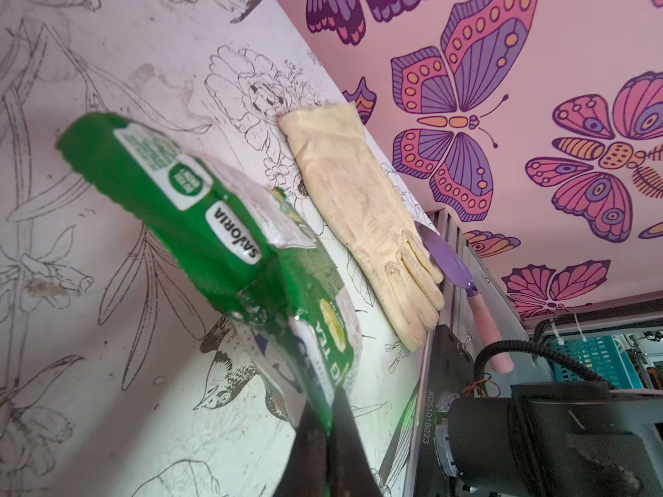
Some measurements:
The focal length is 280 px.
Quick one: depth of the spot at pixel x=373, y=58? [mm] 373 millimeters.
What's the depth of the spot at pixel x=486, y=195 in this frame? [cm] The camera is 43.0 centimeters from the spot at pixel x=486, y=195.
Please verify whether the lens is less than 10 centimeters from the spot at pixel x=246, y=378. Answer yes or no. no
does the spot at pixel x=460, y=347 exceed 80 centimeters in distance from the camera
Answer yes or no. no
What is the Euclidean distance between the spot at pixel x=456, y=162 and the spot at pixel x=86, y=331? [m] Roughly 0.444 meters.
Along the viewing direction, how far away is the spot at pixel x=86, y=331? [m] 0.122 meters, roughly.
